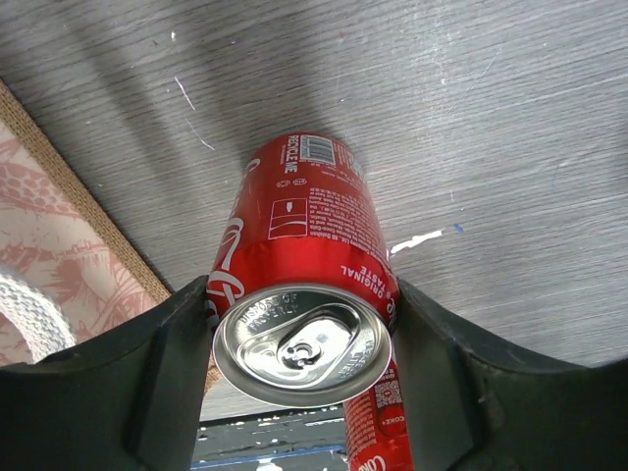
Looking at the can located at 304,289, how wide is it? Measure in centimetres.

approx. 5.9 centimetres

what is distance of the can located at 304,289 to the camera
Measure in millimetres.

approx. 108 millimetres

